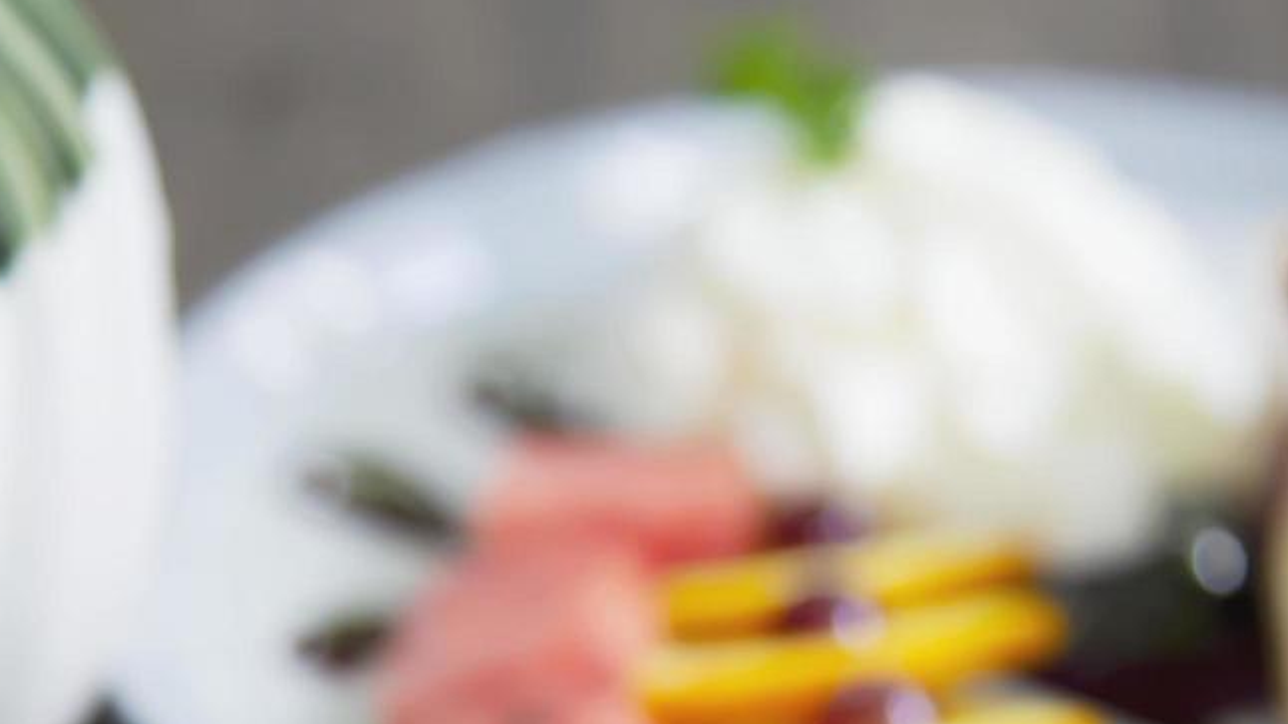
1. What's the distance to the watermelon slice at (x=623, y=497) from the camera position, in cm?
approximately 67.7 cm
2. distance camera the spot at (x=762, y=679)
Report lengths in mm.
approximately 631 mm
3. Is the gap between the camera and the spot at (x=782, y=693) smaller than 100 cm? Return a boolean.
true
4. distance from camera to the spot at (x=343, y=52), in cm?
approximately 83.4 cm
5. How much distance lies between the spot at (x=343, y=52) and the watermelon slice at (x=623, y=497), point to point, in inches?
approximately 7.3 in
